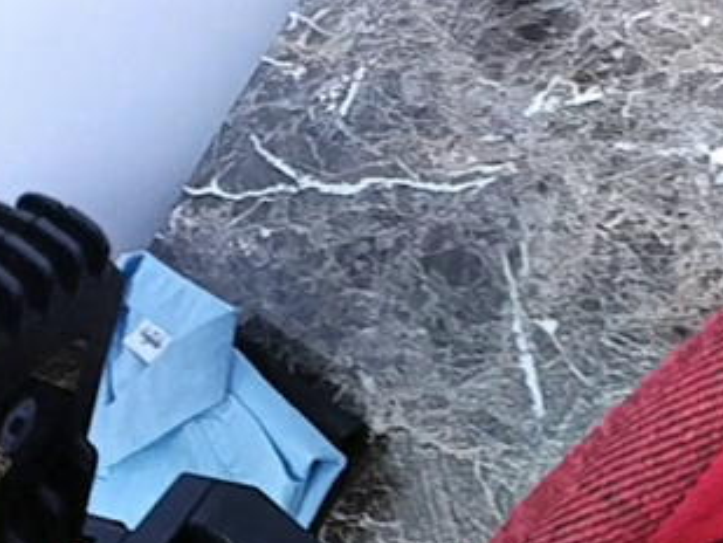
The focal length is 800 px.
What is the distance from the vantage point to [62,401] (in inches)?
3.64

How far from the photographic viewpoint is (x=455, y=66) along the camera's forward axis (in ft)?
1.517

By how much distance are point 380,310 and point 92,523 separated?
0.276 m

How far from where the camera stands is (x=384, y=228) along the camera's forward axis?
17.27 inches

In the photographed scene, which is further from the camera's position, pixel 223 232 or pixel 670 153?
pixel 223 232

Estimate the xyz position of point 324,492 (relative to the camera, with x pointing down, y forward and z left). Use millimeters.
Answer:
(102, 361, 18)

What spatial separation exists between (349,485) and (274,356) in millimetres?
102

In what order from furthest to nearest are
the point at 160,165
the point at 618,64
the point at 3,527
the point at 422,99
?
the point at 160,165
the point at 422,99
the point at 618,64
the point at 3,527

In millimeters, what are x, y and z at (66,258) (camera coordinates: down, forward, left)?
(-2, 83, 32)

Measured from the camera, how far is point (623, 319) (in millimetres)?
321

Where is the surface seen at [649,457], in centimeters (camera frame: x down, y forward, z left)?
(1.7, 7.1, -2.7)

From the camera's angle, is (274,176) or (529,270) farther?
(274,176)

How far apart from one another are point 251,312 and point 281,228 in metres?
0.057

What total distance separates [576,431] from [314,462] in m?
0.121

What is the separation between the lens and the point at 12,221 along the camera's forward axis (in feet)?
0.266

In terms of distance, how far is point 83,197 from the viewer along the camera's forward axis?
0.596m

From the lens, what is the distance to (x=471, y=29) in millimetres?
467

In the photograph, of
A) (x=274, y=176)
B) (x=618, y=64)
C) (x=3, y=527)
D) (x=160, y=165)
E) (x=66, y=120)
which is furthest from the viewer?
(x=160, y=165)

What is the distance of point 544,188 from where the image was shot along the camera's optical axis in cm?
37.9

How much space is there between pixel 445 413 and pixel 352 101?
0.771ft

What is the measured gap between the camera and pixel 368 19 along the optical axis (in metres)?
0.542

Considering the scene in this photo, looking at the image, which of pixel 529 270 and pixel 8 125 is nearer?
pixel 529 270

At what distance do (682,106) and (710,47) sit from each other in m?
0.036
